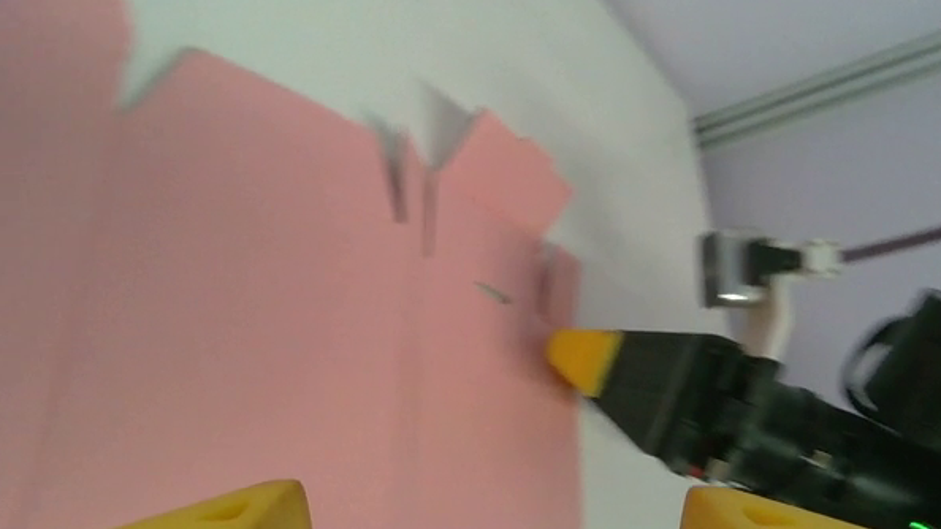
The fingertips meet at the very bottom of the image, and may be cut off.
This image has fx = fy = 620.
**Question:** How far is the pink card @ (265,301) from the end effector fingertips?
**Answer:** about 5.6 in

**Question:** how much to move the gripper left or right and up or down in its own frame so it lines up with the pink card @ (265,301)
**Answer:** 3.2 in to the left / 1.0 in down

